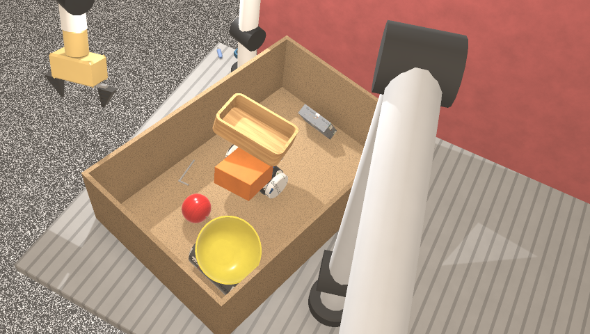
Determine the distance from the bowl at (227,250) to the box at (242,174). In meters, please.

0.17

Along the viewing direction, how far away is the tray at (254,129) (meters)?

1.37

What's the camera's distance to the box at (242,174) (meters)?

1.29

What is the distance between the camera and the bowl at (227,250) (meters)?

1.22

Please determine how far apart the spot at pixel (278,32) and the tray at (254,129) are. In meters, please.

0.67

Depth order question: does the spot at pixel (14,106) come after the spot at pixel (341,201) going away from the camera?

Yes

